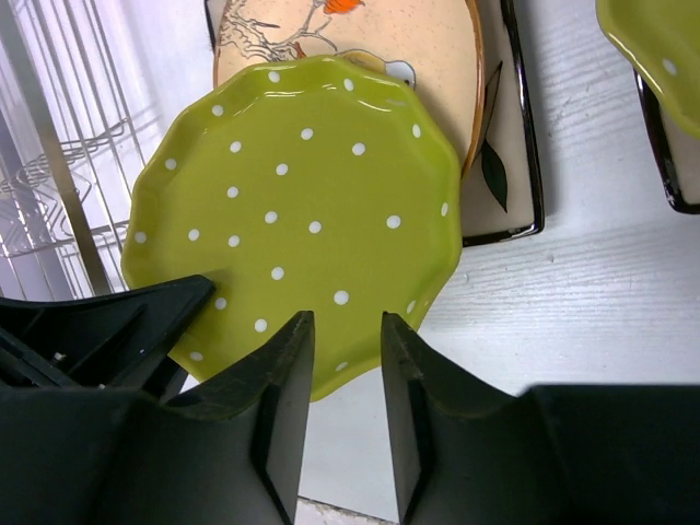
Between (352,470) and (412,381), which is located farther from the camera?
(352,470)

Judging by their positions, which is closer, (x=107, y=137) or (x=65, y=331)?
(x=65, y=331)

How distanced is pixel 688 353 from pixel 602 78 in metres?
0.145

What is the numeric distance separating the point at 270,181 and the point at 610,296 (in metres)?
0.198

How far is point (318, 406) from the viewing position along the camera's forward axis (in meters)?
0.397

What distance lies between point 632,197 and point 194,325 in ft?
0.781

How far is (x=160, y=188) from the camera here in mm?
262

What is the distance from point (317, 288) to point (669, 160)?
17.4cm

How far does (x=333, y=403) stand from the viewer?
385mm

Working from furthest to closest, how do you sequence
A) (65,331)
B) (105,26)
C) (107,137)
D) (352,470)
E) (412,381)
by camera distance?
(107,137)
(105,26)
(352,470)
(65,331)
(412,381)

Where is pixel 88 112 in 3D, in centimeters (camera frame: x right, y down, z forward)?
(-29.6, -17.1, 48.8)

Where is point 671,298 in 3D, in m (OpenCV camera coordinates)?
(0.163, 0.019, 0.214)

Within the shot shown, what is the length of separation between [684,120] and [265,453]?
0.171 meters

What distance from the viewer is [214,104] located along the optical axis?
0.259 meters

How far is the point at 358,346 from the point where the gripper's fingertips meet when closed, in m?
0.070

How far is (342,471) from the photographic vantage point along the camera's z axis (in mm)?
402

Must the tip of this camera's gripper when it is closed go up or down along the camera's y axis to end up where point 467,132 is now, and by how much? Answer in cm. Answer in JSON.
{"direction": "up", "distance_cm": 8.6}

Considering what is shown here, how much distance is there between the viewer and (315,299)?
226 millimetres

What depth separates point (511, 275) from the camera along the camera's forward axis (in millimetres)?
258

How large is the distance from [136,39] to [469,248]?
14.56 inches

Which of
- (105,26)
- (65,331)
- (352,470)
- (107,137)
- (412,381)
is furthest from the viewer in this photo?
(107,137)

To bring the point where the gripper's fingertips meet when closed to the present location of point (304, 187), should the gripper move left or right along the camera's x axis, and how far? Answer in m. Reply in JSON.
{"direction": "left", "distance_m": 0.023}

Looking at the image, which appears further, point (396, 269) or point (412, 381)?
point (396, 269)

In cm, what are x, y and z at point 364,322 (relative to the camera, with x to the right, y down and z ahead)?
(0.9, 3.1, 21.7)

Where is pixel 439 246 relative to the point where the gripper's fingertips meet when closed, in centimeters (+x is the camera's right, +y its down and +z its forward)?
(4.6, -2.8, 6.6)

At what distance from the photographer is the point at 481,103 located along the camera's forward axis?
208mm

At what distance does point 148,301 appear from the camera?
0.228m
